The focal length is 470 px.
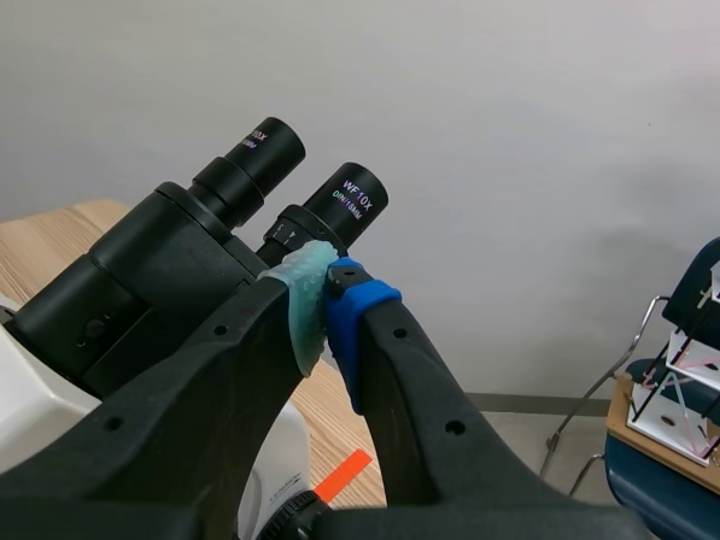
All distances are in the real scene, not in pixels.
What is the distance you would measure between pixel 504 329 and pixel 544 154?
1.720 ft

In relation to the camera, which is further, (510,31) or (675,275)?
(675,275)

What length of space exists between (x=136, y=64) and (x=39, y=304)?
981 mm

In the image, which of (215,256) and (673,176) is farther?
(673,176)

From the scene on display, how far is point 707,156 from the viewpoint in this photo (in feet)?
3.324

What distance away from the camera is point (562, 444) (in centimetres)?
147.8

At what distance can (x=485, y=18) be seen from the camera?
2.903 ft

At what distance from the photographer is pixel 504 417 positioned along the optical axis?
1.556 metres

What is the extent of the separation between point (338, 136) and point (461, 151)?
0.896 ft

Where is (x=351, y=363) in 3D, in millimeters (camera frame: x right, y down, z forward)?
(-2, 20, 104)

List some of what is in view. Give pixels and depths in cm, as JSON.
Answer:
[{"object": "blue chair", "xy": [663, 491], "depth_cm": 85.9}]

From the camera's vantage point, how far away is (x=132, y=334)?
159 millimetres

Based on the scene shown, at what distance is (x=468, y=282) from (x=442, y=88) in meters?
0.511

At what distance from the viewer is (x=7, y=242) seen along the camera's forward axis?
0.707m

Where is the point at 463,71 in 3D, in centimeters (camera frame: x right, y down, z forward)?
(20.9, -40.1, 94.2)

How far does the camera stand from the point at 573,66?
925mm

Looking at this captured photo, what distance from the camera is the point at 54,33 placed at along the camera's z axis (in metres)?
0.933

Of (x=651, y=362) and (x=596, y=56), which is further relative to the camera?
(x=651, y=362)
